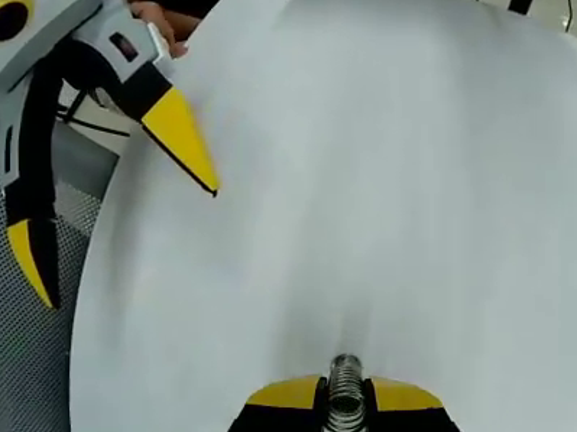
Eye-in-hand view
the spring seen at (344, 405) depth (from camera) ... 0.09 meters
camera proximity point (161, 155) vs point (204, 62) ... point (161, 155)
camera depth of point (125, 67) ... 0.12 meters
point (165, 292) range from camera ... 0.19 meters
